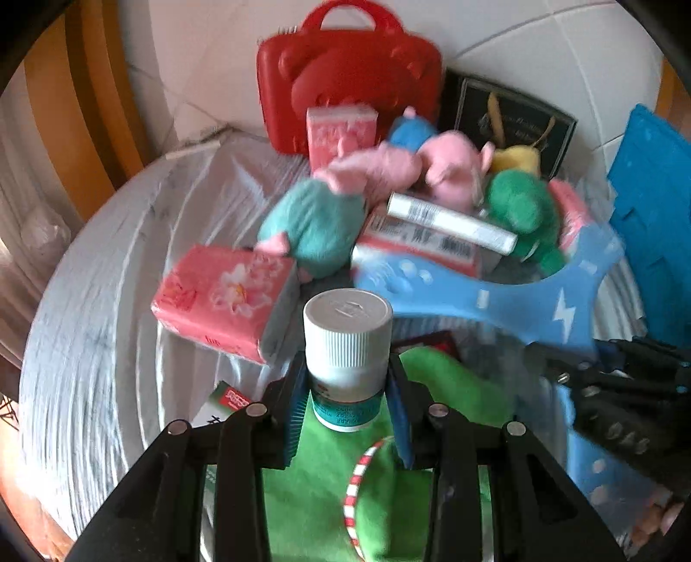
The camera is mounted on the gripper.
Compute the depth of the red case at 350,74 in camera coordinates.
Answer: roughly 28 cm
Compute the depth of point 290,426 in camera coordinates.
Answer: roughly 7 cm
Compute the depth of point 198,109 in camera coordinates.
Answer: roughly 48 cm
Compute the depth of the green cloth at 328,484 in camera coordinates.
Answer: roughly 12 cm
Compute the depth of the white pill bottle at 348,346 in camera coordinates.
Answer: roughly 9 cm
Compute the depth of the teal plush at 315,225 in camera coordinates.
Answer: roughly 22 cm
